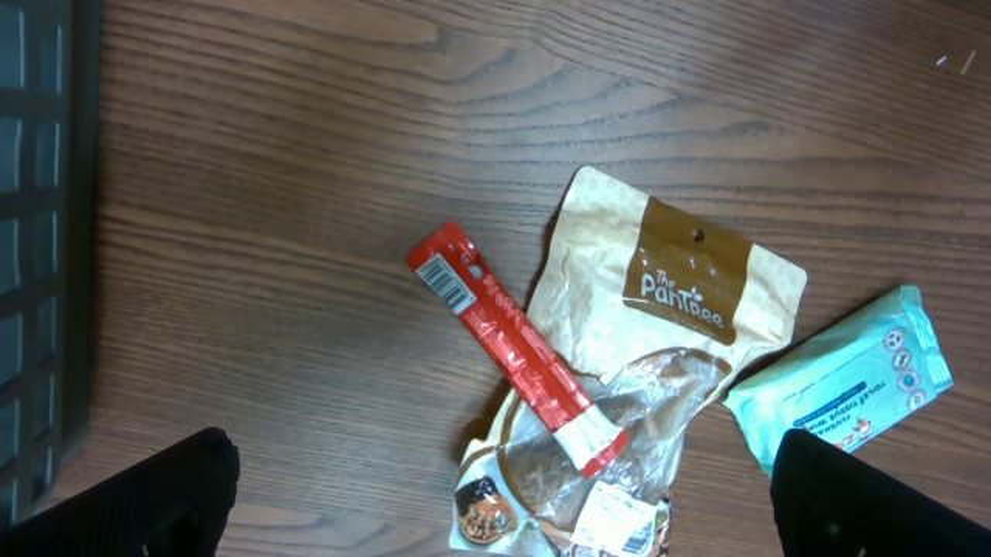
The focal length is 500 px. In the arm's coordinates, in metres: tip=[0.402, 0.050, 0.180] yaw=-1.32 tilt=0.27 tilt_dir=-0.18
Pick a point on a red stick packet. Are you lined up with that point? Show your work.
Red stick packet: pixel (445, 260)
Spot straight below the gripper: (458, 274)
Offset right in the image ≈ -0.007 m
Offset up in the image ≈ 0.008 m
Image right, in the arm's axes = (cos(yaw), sin(yaw)) = (cos(-1.32), sin(-1.32)) = (0.248, -0.969)
Image up, in the arm's axes = (-sin(yaw), cos(yaw)) = (0.969, 0.248)
Move = offset right · image right + offset up · image up = -0.007 · (0.248, -0.969) + 0.008 · (0.969, 0.248) = (0.006, 0.009) m
Goal = tip + move = (0.402, 0.050) + (0.006, 0.009) = (0.408, 0.059) m
Length of the move = √(0.006² + 0.009²) = 0.011 m
Lined up (within 0.02 m)? 0.011 < 0.02, so yes
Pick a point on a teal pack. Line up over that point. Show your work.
Teal pack: pixel (864, 372)
Spot straight below the gripper: (458, 274)
Offset right in the image ≈ 0.239 m
Offset up in the image ≈ -0.060 m
Image right, in the arm's axes = (cos(yaw), sin(yaw)) = (cos(-1.32), sin(-1.32)) = (0.248, -0.969)
Image up, in the arm's axes = (-sin(yaw), cos(yaw)) = (0.969, 0.248)
Move = offset right · image right + offset up · image up = 0.239 · (0.248, -0.969) + (-0.060) · (0.969, 0.248) = (0.001, -0.246) m
Goal = tip + move = (0.402, 0.050) + (0.001, -0.246) = (0.403, -0.196) m
Length of the move = √(0.001² + (-0.246)²) = 0.246 m
Lined up before moving (within 0.02 m)? 0.246 ≥ 0.02, so no
